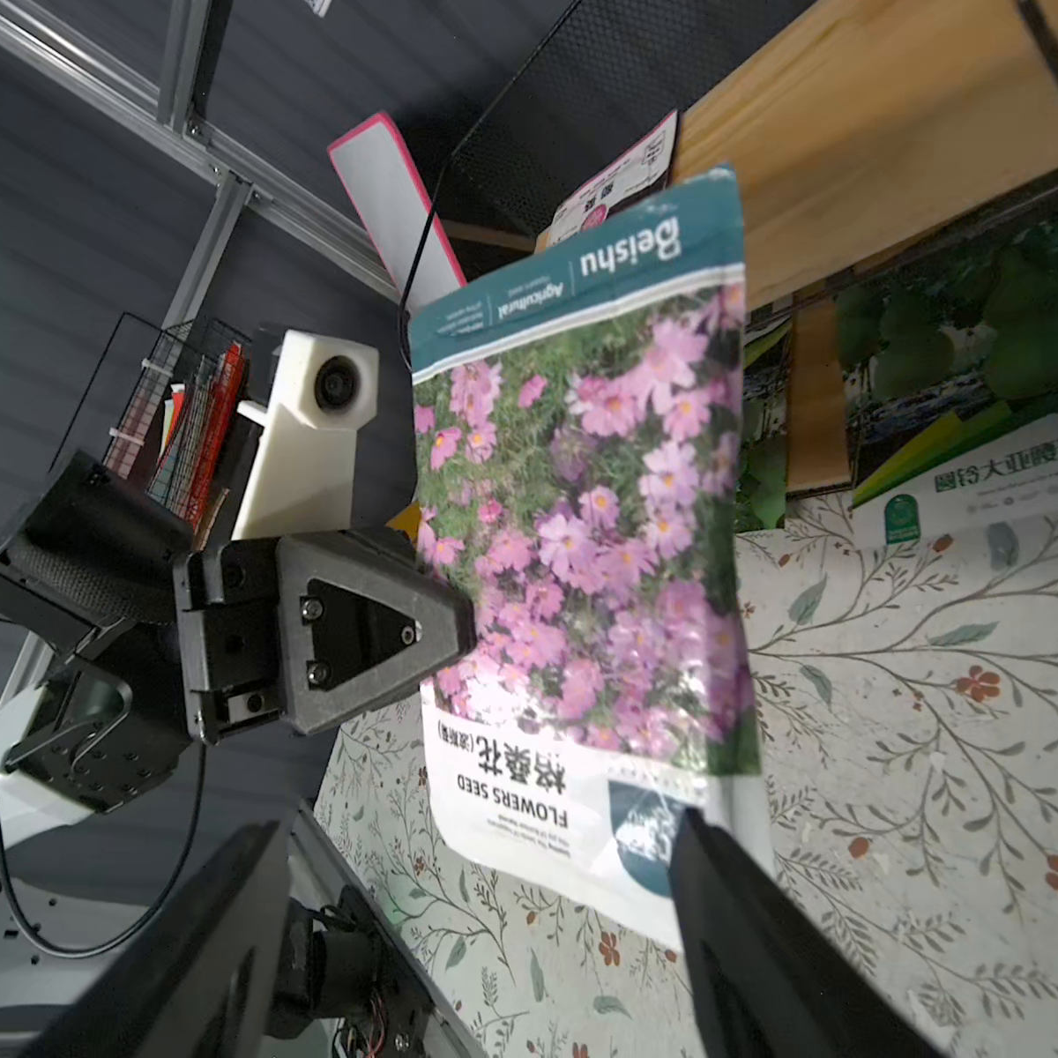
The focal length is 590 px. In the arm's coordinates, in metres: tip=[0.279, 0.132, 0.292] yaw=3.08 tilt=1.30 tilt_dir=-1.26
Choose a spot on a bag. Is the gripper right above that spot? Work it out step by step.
Bag: at (590, 725)
Spot straight below the gripper: (1053, 950)
Offset right in the picture ~ -0.020 m
Offset up in the picture ~ 0.037 m
Picture right, in the arm's axes = (cos(yaw), sin(yaw)) = (cos(3.08), sin(3.08)) = (-0.998, 0.062)
Picture up, in the arm's axes = (-sin(yaw), cos(yaw)) = (-0.062, -0.998)
Move = offset right * picture right + offset up * picture up = -0.020 * (-0.998, 0.062) + 0.037 * (-0.062, -0.998) = (0.018, -0.038) m
Target = tip + move = (0.279, 0.132) + (0.018, -0.038) = (0.297, 0.094) m
Length of the move = sqrt(0.018**2 + (-0.038)**2) = 0.042 m
Lined up (within 0.02 m)? 0.042 >= 0.02, so no
